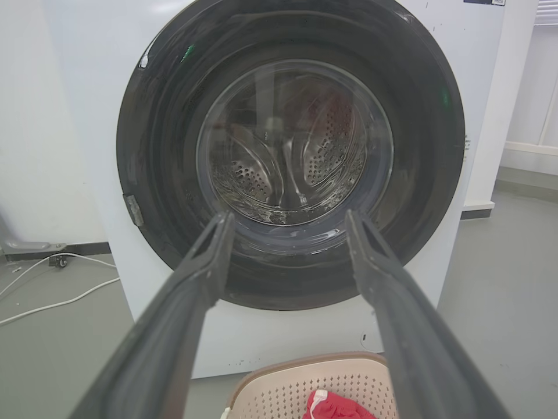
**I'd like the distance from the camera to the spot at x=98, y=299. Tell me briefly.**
The estimated depth of the spot at x=98, y=299 from the camera is 0.911 m.

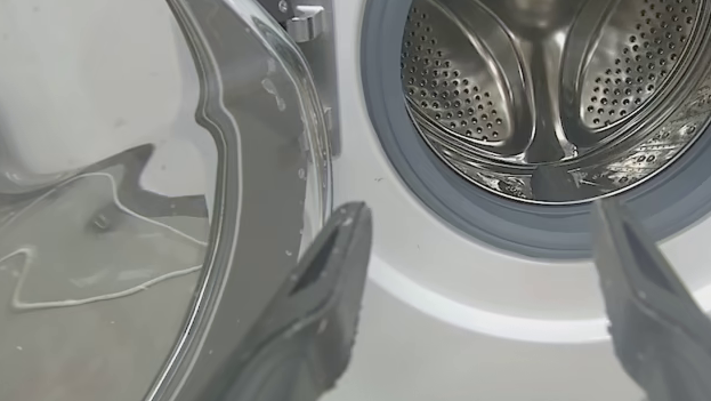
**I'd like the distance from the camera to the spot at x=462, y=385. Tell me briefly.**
The estimated depth of the spot at x=462, y=385 from the camera is 0.547 m.

